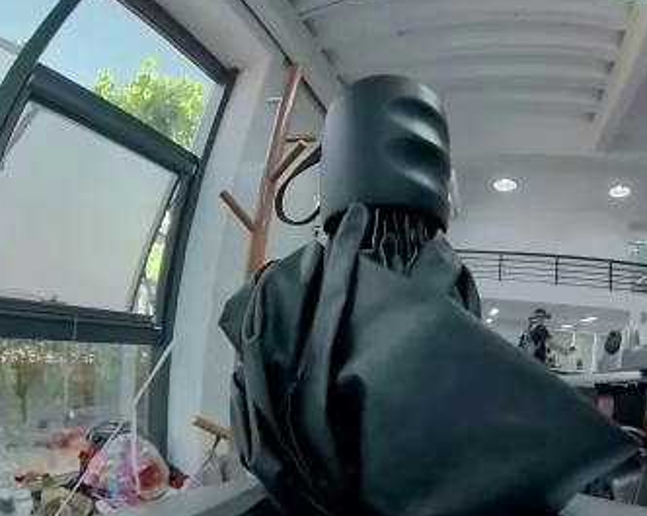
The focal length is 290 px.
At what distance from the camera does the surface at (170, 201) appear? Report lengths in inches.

It's 57.8 in away.

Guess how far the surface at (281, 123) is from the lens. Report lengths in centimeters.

I'd estimate 62.1 cm.

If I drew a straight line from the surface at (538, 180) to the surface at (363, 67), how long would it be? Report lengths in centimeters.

Somewhere around 659.0 cm.

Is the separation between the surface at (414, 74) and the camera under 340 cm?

Yes

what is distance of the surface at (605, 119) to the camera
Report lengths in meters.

I'd say 1.459 m.

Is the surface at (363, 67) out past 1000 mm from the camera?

Yes

